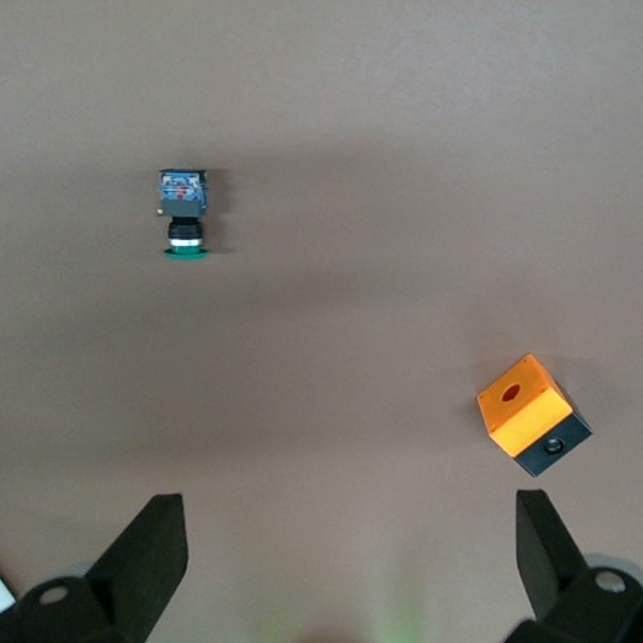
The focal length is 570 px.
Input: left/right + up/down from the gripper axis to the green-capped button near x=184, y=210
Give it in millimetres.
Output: 162 mm left / 96 mm up.
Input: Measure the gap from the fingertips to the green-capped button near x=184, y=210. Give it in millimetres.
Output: 383 mm.
